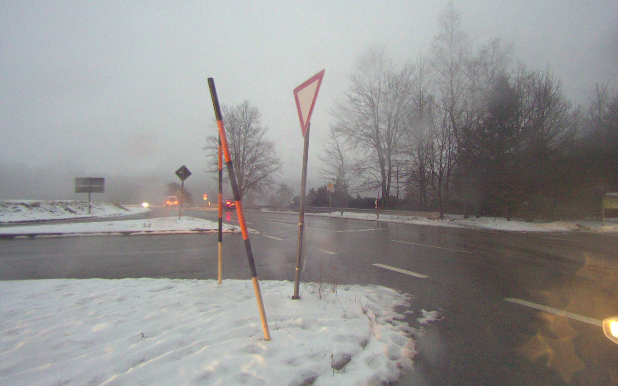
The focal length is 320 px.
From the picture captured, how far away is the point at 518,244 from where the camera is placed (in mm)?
10563

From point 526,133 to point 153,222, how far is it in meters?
26.1

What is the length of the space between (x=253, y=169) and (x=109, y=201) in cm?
2220

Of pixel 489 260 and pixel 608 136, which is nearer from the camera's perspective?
pixel 489 260

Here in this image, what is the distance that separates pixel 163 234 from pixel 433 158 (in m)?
18.0

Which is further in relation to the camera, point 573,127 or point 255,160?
point 255,160

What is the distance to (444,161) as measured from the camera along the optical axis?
78.7 ft

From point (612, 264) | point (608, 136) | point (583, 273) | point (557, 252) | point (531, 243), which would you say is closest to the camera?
point (583, 273)

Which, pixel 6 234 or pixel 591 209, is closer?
pixel 6 234

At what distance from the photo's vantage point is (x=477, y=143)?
21.3m

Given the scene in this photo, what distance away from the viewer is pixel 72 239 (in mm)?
9324

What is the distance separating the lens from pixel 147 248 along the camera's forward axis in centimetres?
805

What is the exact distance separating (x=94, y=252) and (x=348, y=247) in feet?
20.7

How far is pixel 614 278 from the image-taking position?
6320mm

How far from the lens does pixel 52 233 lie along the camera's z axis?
32.4ft

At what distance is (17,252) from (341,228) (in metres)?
11.3

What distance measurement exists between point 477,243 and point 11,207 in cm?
2660

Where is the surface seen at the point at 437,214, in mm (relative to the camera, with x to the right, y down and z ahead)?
(9833, 1398, 24717)

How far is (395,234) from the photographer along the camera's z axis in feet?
40.5

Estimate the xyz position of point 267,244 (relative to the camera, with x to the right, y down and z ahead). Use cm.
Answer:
(-132, 142, 954)

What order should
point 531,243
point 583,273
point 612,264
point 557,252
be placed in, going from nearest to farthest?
1. point 583,273
2. point 612,264
3. point 557,252
4. point 531,243

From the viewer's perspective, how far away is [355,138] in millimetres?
29530

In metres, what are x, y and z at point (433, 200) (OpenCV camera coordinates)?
(9.49, 0.42, 24.67)
